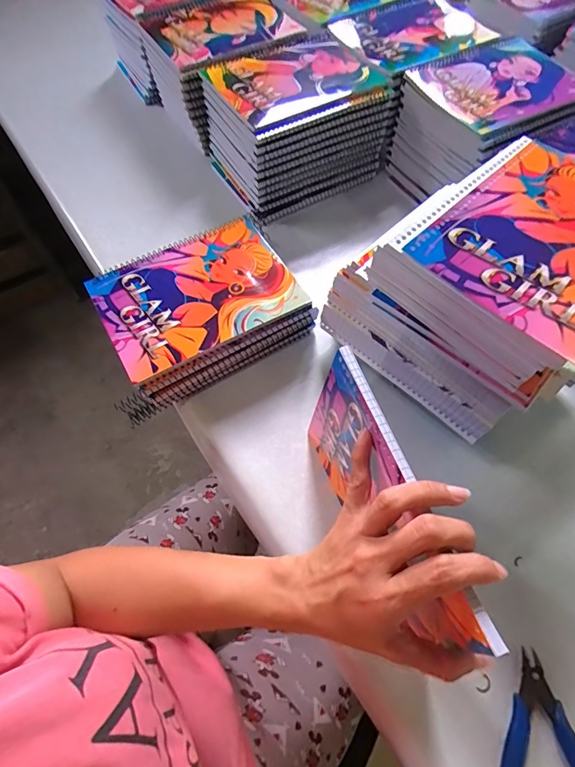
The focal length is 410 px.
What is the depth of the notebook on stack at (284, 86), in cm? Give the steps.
Opposite edges: (208, 102), (362, 59)
Actual size ≈ 20.6 cm
Size in pixels = √((362 - 208)² + (102 - 59)²) = 160 px
Distance = focal length × actual size / size in pixels = 410 × 20.6 / 160 = 52.8 cm
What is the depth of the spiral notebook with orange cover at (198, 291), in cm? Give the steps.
Opposite edges: (109, 339), (280, 257)
Actual size ≈ 20.2 cm
Size in pixels = √((280 - 109)² + (339 - 257)²) = 190 px
Distance = focal length × actual size / size in pixels = 410 × 20.2 / 190 = 43.6 cm
